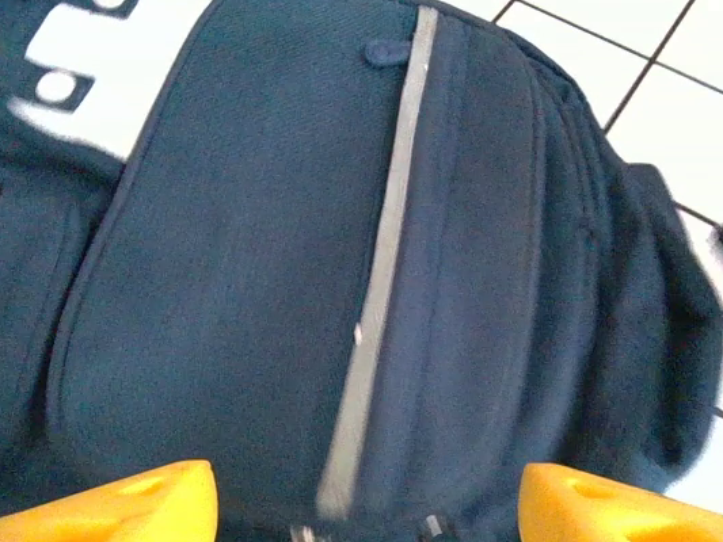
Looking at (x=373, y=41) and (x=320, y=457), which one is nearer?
(x=320, y=457)

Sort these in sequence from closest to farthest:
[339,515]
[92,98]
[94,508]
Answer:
[94,508], [339,515], [92,98]

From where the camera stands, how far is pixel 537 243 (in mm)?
206

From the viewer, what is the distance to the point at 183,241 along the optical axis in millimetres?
194

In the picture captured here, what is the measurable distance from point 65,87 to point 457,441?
210mm

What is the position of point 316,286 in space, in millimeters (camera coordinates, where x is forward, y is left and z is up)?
(192, 16, -6)

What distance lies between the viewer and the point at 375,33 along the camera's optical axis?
10.03 inches

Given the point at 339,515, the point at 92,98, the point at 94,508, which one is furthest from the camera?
the point at 92,98

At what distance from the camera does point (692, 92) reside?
33.8 centimetres

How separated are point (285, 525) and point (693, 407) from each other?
0.478 feet

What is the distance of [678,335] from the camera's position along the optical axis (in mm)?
202

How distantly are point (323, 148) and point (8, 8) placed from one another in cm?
15.5

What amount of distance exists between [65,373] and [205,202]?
77 millimetres

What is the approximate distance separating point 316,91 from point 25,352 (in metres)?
0.15

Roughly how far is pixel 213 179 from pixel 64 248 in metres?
0.06

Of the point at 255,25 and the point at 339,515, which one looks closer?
the point at 339,515

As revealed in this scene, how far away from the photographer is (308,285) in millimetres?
192

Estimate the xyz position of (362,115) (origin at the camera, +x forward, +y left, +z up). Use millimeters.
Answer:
(233, -1, 66)

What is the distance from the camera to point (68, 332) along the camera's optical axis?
17.5cm

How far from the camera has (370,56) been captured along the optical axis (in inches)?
9.69

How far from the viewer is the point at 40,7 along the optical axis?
24.4 cm

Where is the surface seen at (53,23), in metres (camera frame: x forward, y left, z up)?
(0.241, 0.137, 0.110)
